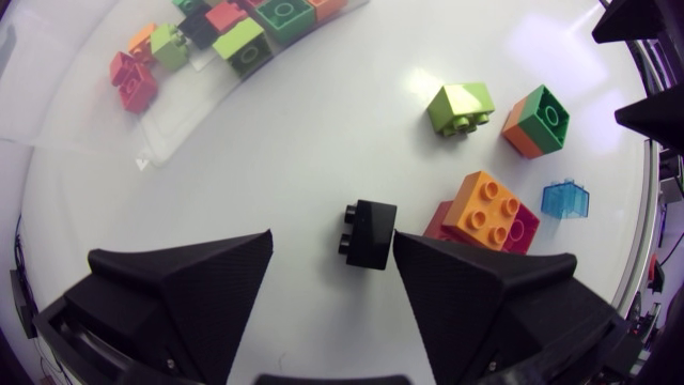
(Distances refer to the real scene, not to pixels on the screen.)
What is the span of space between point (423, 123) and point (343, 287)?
0.115m

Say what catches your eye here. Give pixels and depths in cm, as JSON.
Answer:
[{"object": "black brick", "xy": [368, 232], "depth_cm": 10.3}]

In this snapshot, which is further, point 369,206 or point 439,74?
point 439,74

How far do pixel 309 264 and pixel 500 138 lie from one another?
0.517 feet

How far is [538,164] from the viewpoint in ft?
0.454

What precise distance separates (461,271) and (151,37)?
246mm

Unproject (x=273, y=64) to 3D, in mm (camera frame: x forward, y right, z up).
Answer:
(160, -43, 80)

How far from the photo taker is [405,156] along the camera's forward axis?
145 millimetres

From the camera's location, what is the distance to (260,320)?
13.4 cm

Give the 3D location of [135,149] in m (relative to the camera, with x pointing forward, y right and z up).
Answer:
(0.159, -0.171, 0.022)

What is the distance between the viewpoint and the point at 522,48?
0.507 ft

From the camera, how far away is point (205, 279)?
0.055 metres

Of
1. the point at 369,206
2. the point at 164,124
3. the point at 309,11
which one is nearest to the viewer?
the point at 369,206

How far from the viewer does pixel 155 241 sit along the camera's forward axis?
14.5cm

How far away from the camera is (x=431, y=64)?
6.07 inches

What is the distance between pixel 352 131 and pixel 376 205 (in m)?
0.060

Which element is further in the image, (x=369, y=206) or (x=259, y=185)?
(x=259, y=185)

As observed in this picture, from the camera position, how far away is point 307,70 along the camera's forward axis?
15.8 cm
